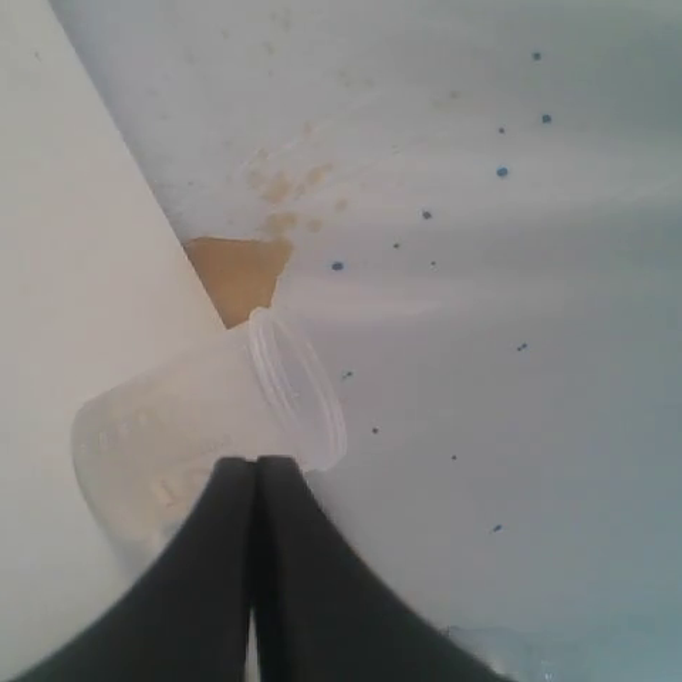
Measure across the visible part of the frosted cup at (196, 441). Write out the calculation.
Real span: about 16.7 cm
Edges: (86, 502), (324, 371)
Apparent span = sqrt((324 - 86)^2 + (502 - 371)^2) = 272 px
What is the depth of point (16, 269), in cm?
44.4
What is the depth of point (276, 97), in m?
0.692
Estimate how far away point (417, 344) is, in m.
0.726
